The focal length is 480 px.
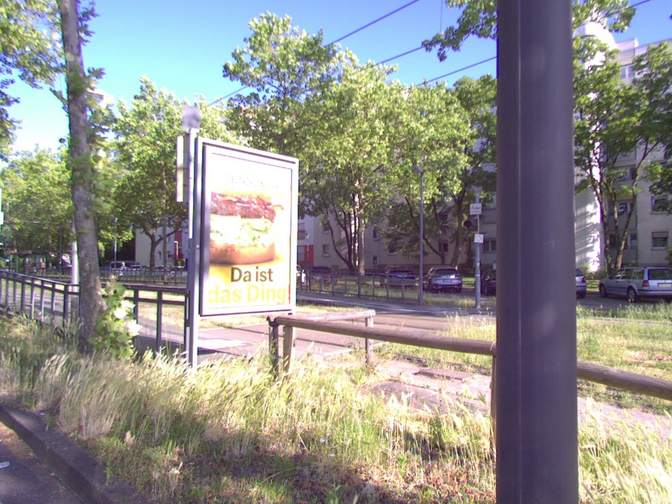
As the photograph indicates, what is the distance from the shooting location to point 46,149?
50601 millimetres

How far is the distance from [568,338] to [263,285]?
19.1 feet

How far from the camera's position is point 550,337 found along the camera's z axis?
8.66 meters

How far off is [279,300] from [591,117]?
463cm

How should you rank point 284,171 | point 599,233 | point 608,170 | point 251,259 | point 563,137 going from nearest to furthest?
point 563,137 → point 251,259 → point 284,171 → point 608,170 → point 599,233

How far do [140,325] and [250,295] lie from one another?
4.27 ft

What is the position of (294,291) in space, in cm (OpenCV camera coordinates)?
(-53, 50, 630)

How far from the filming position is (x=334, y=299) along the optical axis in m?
18.2

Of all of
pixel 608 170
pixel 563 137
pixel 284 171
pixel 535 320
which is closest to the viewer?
pixel 563 137

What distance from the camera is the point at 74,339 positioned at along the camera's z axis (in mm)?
7514

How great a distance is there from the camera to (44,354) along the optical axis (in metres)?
7.50

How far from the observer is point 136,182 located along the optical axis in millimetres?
32547

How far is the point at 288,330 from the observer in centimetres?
1012

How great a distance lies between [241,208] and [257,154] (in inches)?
28.6

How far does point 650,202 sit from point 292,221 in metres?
40.2

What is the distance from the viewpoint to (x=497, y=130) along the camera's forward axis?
6.64 ft

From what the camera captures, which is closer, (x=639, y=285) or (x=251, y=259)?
(x=251, y=259)

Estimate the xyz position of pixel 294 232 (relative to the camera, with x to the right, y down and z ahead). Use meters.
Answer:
(-0.53, -0.24, 6.26)

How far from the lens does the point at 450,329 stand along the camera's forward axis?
10482mm

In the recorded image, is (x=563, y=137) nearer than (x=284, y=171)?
Yes

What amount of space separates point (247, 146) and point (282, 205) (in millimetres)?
839

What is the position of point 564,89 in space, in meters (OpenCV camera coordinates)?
(0.92, -0.63, 1.89)

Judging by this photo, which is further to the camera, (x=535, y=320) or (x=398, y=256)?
(x=398, y=256)
